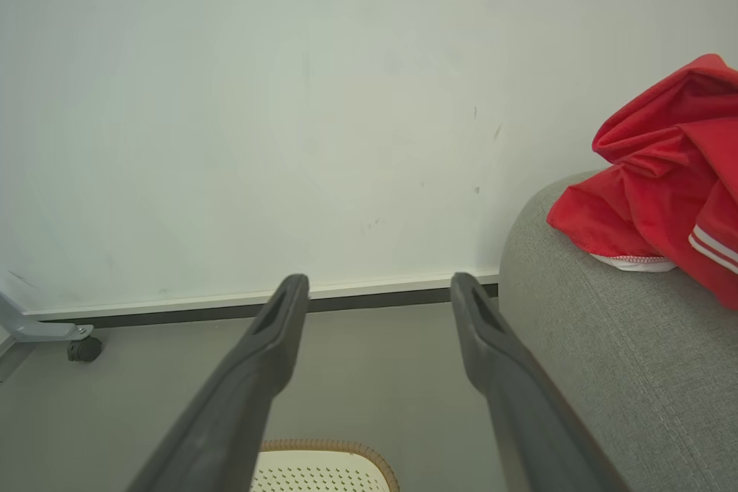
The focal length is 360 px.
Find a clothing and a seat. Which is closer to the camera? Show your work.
Clothing: pixel (731, 188), depth ~ 19.5 cm
Seat: pixel (657, 393), depth ~ 23.2 cm
Comparison: 19.5 < 23.2
Closer to the camera: clothing
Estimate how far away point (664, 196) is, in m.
0.249
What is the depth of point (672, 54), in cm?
45.8
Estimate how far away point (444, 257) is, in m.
0.692
